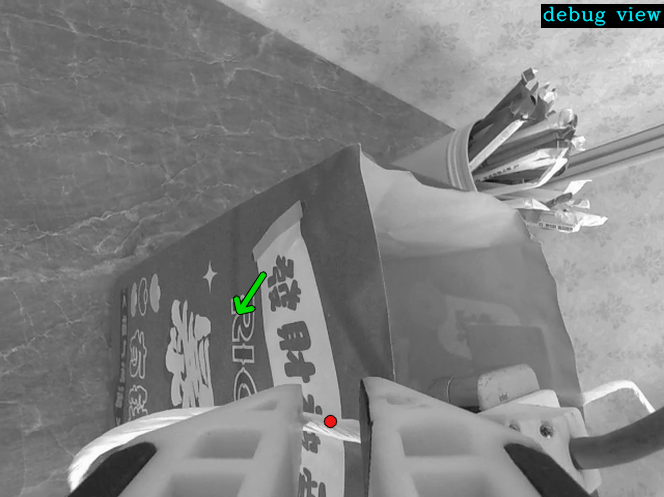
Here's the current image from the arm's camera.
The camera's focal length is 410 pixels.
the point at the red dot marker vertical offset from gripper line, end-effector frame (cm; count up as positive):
-0.9
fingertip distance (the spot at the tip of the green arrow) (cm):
6.3
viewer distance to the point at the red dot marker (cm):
9.9
